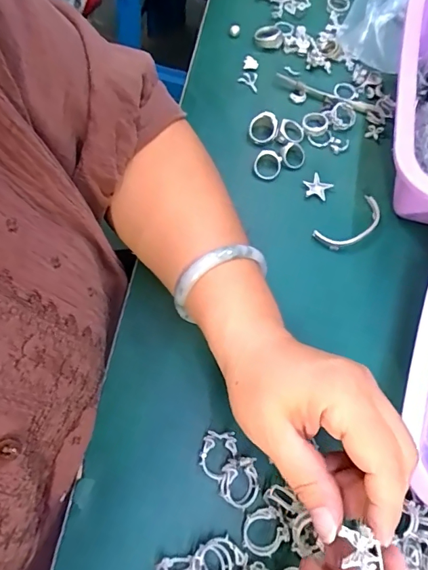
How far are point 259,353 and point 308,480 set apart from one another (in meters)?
0.07

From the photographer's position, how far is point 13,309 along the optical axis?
0.679 ft

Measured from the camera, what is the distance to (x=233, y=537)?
277mm

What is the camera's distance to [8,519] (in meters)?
0.22

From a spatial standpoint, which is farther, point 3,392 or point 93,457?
point 93,457

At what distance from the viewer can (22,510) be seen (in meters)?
0.22

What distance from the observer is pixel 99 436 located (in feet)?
0.96

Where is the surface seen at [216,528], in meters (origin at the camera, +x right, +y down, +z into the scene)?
(0.002, 0.157, 0.280)

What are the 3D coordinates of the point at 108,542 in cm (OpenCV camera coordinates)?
(-6.8, 16.5, 27.8)

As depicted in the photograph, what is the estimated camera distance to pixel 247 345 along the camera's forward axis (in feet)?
0.78

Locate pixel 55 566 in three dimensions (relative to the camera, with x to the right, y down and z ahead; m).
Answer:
(-0.099, 0.176, 0.271)

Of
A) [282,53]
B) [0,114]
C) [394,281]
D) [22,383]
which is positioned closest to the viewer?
[0,114]

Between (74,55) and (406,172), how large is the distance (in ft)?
0.73

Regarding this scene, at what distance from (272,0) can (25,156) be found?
0.36m

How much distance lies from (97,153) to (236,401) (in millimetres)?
165

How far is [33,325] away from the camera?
0.22 m

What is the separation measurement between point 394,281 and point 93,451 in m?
0.27

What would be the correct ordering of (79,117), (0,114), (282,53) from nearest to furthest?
(0,114)
(79,117)
(282,53)

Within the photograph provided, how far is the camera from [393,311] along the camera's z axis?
1.167ft

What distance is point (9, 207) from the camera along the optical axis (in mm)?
206

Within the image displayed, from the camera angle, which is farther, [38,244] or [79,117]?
[79,117]

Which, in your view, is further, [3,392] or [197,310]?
[197,310]

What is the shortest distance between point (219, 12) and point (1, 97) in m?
0.33
